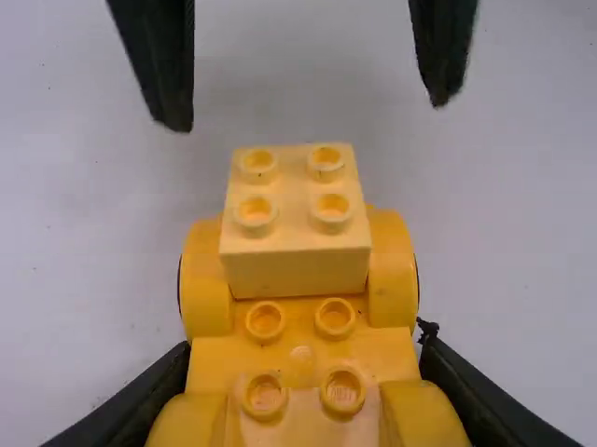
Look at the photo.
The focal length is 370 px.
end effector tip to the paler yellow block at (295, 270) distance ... 1.2 in.
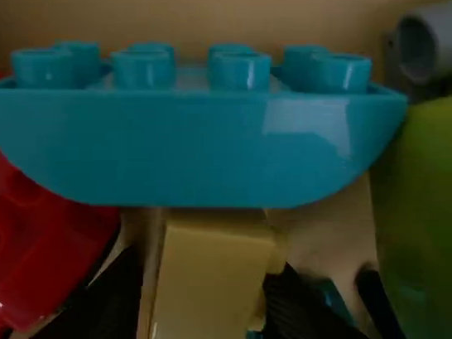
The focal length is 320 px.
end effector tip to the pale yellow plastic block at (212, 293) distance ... 1.3 in.
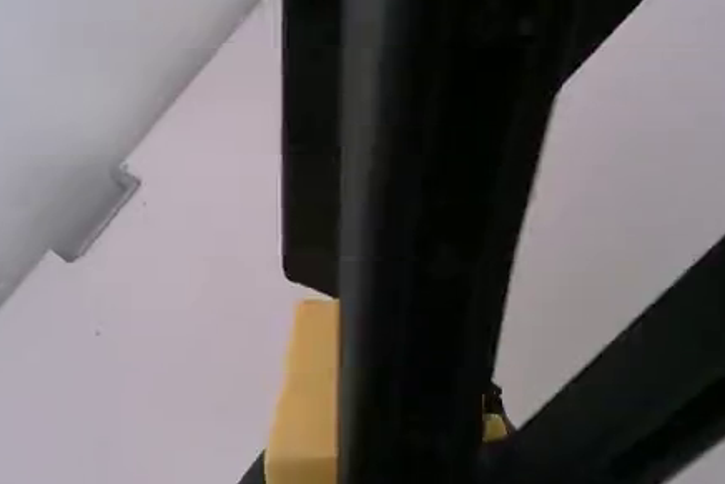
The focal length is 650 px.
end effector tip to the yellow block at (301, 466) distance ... 1.5 in.
